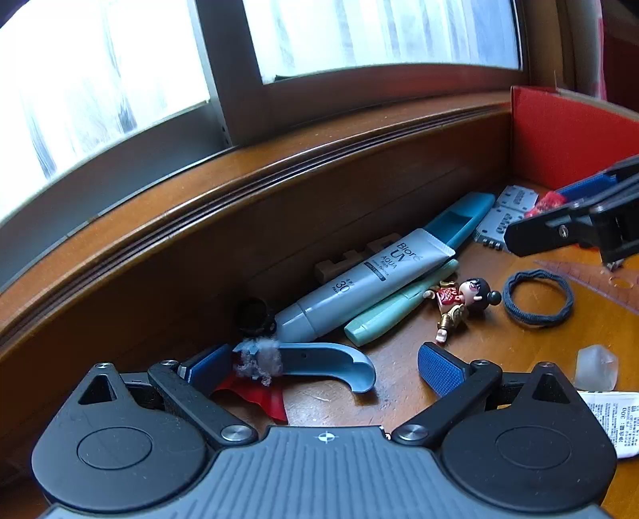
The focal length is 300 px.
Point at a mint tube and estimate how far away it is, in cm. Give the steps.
Location: (399, 310)
Edge pixels: (398, 292), (410, 313)
Size in pixels = √((410 − 398)² + (313 − 292)²) = 24 px
Real size ≈ 1.5 cm
Depth = focal length × real size ÷ size in pixels = 300 × 1.5 ÷ 24 = 18.8 cm
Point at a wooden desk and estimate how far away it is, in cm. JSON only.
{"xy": [499, 351], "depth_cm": 14.9}
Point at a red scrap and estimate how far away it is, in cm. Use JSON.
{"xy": [260, 395], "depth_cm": 14.9}
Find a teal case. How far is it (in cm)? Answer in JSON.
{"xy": [459, 222], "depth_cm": 23.5}
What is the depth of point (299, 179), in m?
0.164
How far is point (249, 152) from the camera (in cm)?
20.8
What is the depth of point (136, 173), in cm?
21.4
